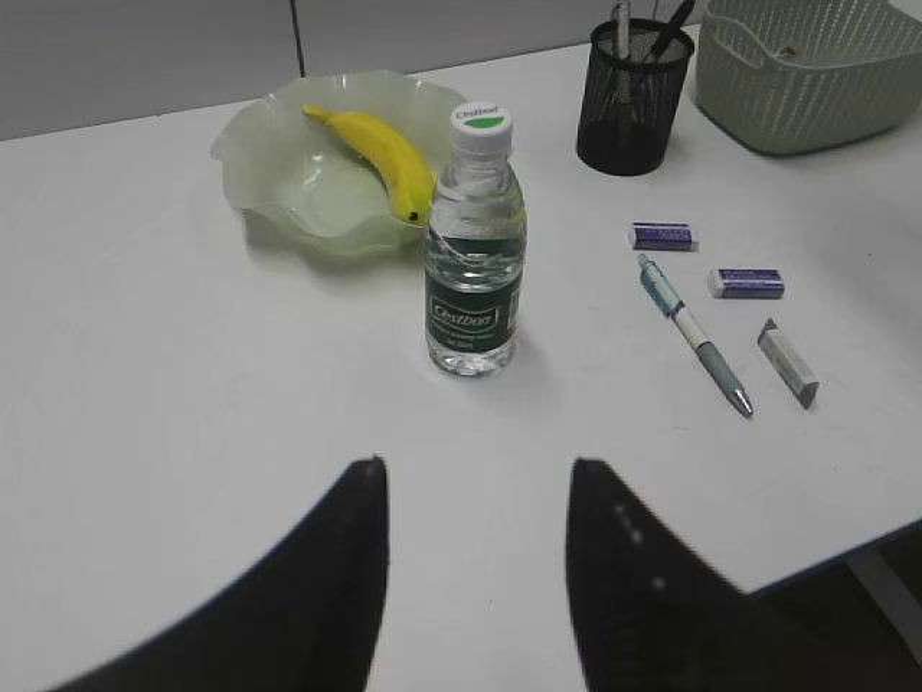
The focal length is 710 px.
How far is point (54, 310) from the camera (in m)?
0.482
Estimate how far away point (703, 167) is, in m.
0.615
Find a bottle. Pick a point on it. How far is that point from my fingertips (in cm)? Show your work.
Where the fingertips would meet: at (477, 527), depth ≈ 12.0 cm
Bottle: at (473, 245), depth ≈ 37.5 cm
Ahead = object depth − fingertip depth = 37.5 − 12.0 = 25.5 cm
Right of the fingertips ≈ 0.3 cm
Down from the fingertips ≈ -7.4 cm
Total distance = √(ahead² + right² + down²) = √(25.5² + 0.3² + (-7.4)²) = 26.6 cm
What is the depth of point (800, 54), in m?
0.715
